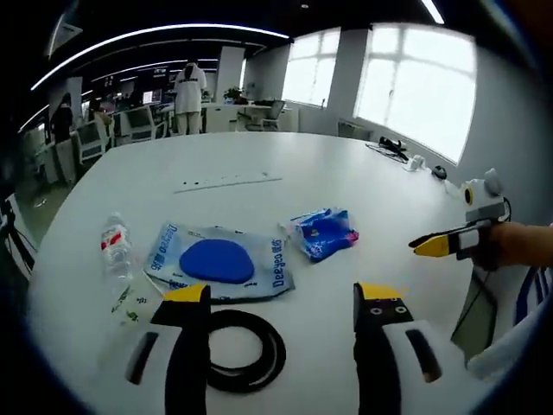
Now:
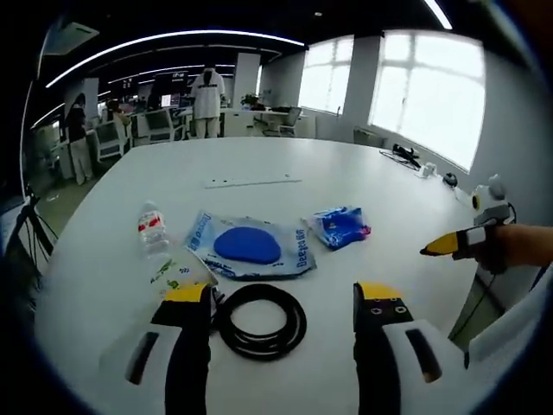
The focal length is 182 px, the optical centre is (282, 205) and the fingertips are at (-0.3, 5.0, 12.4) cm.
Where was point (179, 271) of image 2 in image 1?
[136, 301]
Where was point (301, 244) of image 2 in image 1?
[278, 258]
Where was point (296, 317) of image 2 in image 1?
[273, 345]
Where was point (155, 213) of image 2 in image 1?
[117, 227]
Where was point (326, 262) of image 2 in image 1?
[307, 276]
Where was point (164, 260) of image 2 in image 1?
[123, 286]
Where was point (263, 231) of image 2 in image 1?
[234, 243]
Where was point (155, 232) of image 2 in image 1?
[116, 250]
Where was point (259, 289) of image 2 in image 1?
[230, 314]
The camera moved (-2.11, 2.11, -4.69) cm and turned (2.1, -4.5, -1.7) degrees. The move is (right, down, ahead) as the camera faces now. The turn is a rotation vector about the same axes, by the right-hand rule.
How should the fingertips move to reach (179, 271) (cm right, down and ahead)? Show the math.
Same point in image 1: (136, 301)
Lens distortion: too large to triangulate
Estimated depth ≈ 17.3 cm
Right of the camera ≈ -11.7 cm
Down from the camera ≈ 7.6 cm
Offset = (right, down, depth) - fingertips = (-11.7, 7.6, 17.3) - (-0.3, 5.0, 12.4) = (-11.4, 2.6, 4.9) cm
Is that point where the fingertips would close? no
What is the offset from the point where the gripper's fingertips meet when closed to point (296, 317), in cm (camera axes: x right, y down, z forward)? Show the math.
Same point in image 1: (273, 345)
Lens distortion: too large to triangulate
Estimated depth ≈ 19.8 cm
Right of the camera ≈ 1.8 cm
Down from the camera ≈ 14.1 cm
Offset = (right, down, depth) - fingertips = (1.8, 14.1, 19.8) - (-0.3, 5.0, 12.4) = (2.1, 9.1, 7.4) cm
Is that point where the fingertips would close? no
